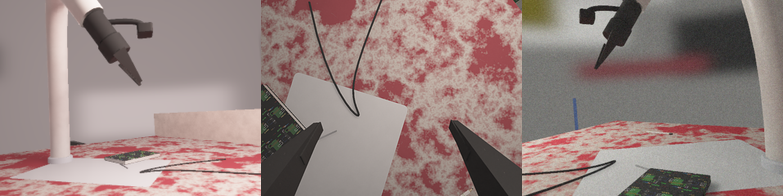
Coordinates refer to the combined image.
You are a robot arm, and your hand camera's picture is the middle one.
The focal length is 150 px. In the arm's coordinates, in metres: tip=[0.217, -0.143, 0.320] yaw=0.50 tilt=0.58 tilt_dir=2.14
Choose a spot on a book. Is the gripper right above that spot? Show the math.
Book: pixel (276, 123)
Spot straight below the gripper: (392, 109)
Error right in the picture ≈ -0.278 m
Error up in the picture ≈ -0.028 m
Picture right, in the arm's axes = (cos(yaw), sin(yaw)) = (cos(0.50), sin(0.50)) = (0.878, 0.479)
Picture up, in the arm's axes = (-sin(yaw), cos(yaw)) = (-0.479, 0.878)
Move = error right × picture right + error up × picture up = -0.278 × (0.878, 0.479) + (-0.028) × (-0.479, 0.878) = (-0.231, -0.158) m
Goal = tip + move = (0.217, -0.143) + (-0.231, -0.158) = (-0.014, -0.301) m
Distance to move = √((-0.231)² + (-0.158)²) = 0.280 m
Lined up (within 0.02 m)? 0.280 ≥ 0.02, so no
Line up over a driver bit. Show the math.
Driver bit: pixel (327, 134)
Spot straight below the gripper: (392, 109)
Error right in the picture ≈ -0.157 m
Error up in the picture ≈ -0.058 m
Picture right, in the arm's axes = (cos(yaw), sin(yaw)) = (cos(0.50), sin(0.50)) = (0.878, 0.479)
Picture up, in the arm's axes = (-sin(yaw), cos(yaw)) = (-0.479, 0.878)
Move = error right × picture right + error up × picture up = -0.157 × (0.878, 0.479) + (-0.058) × (-0.479, 0.878) = (-0.110, -0.126) m
Goal = tip + move = (0.217, -0.143) + (-0.110, -0.126) = (0.107, -0.269) m
Distance to move = √((-0.110)² + (-0.126)²) = 0.167 m
Lined up already (within 0.02 m)? 0.167 ≥ 0.02, so no
